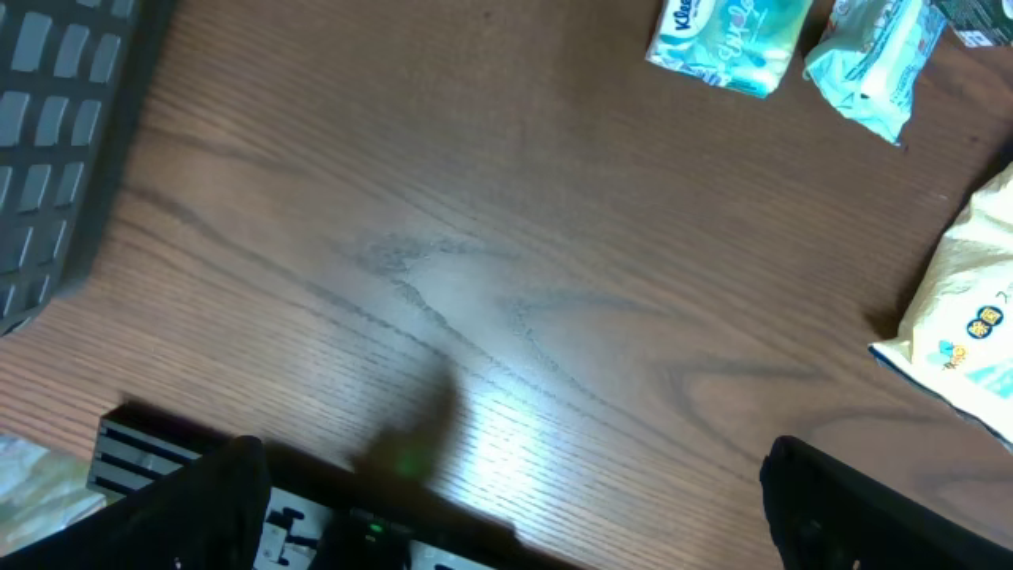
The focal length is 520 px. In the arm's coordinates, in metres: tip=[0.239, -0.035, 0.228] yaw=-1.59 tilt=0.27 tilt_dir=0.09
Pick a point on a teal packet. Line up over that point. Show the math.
Teal packet: at (725, 40)
Going straight down, the gripper lands at: (518, 267)
Gap right in the image ≈ 0.108 m
Gap up in the image ≈ 0.128 m
Image right, in the arm's axes = (cos(yaw), sin(yaw)) = (cos(-1.59), sin(-1.59)) = (-0.019, -1.000)
Image up, in the arm's axes = (-sin(yaw), cos(yaw)) = (1.000, -0.019)
Move = gap right × image right + gap up × image up = 0.108 × (-0.019, -1.000) + 0.128 × (1.000, -0.019) = (0.126, -0.110) m
Target = tip + move = (0.239, -0.035) + (0.126, -0.110) = (0.365, -0.145) m
Length of the move = √(0.126² + (-0.110)²) = 0.167 m
Lined up before moving (within 0.02 m)? 0.167 ≥ 0.02, so no
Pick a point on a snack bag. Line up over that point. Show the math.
Snack bag: at (866, 60)
Going straight down, the gripper lands at: (518, 267)
Gap right in the image ≈ 0.176 m
Gap up in the image ≈ 0.116 m
Image right, in the arm's axes = (cos(yaw), sin(yaw)) = (cos(-1.59), sin(-1.59)) = (-0.019, -1.000)
Image up, in the arm's axes = (-sin(yaw), cos(yaw)) = (1.000, -0.019)
Move = gap right × image right + gap up × image up = 0.176 × (-0.019, -1.000) + 0.116 × (1.000, -0.019) = (0.113, -0.178) m
Target = tip + move = (0.239, -0.035) + (0.113, -0.178) = (0.352, -0.213) m
Length of the move = √(0.113² + (-0.178)²) = 0.211 m
Lined up before moving (within 0.02 m)? 0.211 ≥ 0.02, so no
